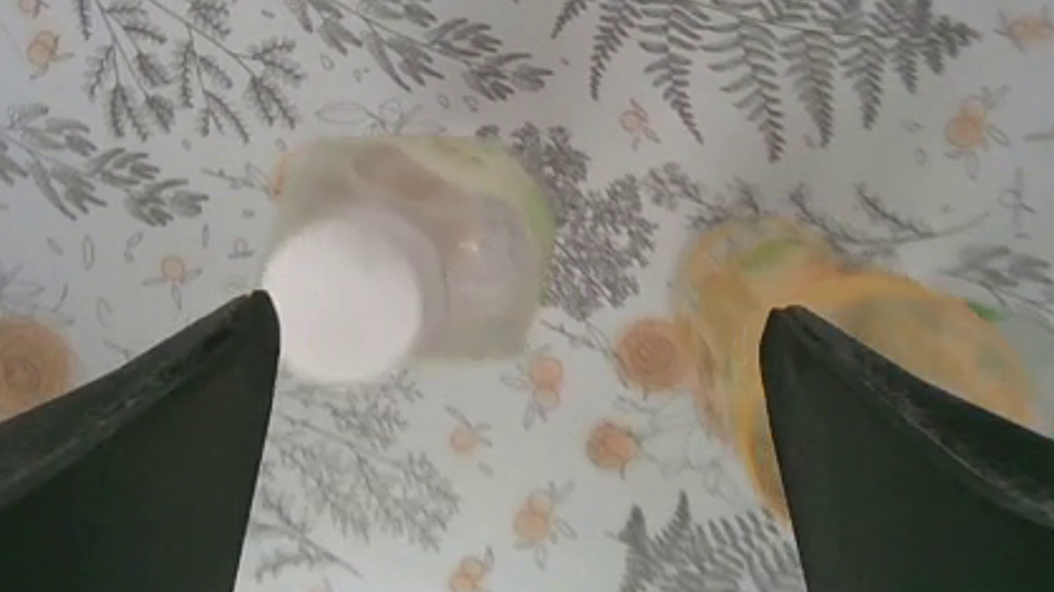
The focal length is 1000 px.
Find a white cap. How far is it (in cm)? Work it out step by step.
Pixel: (354, 283)
Edge pixels: (335, 214), (378, 377)
Span in pixels = sqrt((378 - 335)^2 + (377 - 214)^2) = 169 px
True span: about 2.9 cm
Depth = focal length * true span / span in pixels = 1000 * 2.9 / 169 = 17.2 cm
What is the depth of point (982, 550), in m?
0.08
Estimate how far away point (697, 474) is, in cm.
38.5
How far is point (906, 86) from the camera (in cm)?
37.4
